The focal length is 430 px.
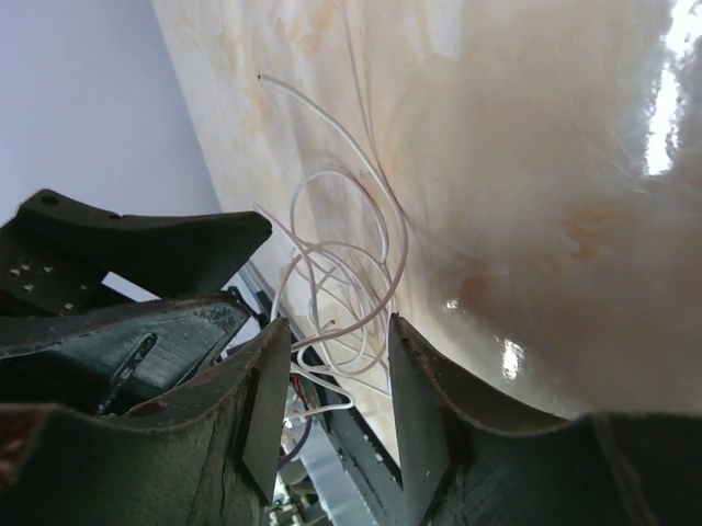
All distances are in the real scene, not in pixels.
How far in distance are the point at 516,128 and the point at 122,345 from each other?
146 mm

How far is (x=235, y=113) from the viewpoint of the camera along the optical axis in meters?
0.320

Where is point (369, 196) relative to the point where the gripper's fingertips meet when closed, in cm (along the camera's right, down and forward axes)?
(1.1, -4.7, 1.5)

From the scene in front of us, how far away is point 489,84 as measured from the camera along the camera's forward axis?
0.295 ft

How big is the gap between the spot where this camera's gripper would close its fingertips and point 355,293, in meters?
0.075

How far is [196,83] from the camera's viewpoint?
42.8cm

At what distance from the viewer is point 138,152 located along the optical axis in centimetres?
60.8

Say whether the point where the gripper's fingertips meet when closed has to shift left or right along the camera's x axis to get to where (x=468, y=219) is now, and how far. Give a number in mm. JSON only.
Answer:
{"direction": "right", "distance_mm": 35}

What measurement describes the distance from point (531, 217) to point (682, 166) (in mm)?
32

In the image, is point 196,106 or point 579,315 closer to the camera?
point 579,315

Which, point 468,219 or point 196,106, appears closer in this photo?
point 468,219

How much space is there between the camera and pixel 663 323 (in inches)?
2.92

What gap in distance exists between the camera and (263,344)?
112mm

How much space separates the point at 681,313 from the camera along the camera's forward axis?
0.232ft

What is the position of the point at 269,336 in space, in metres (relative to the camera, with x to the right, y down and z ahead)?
(-0.022, 0.019, 0.119)

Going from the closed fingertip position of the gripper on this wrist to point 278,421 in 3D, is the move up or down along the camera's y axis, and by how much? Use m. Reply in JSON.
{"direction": "down", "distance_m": 0.022}

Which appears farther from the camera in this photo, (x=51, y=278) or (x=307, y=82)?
(x=51, y=278)

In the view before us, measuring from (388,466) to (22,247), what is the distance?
0.249 metres

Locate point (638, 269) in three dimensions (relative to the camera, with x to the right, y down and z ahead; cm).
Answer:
(5.1, 0.0, 7.5)

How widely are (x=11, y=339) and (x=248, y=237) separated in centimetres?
10.1

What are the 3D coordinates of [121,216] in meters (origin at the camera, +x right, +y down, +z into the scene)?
(-0.116, -0.025, 0.216)

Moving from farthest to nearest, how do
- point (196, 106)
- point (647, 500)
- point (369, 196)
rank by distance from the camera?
point (196, 106), point (369, 196), point (647, 500)

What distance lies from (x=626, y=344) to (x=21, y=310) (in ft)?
0.727

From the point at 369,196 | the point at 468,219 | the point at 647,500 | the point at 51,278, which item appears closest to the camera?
the point at 647,500

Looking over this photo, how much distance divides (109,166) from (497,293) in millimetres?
632

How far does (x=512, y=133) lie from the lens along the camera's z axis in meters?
0.089

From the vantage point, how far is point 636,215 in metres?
0.072
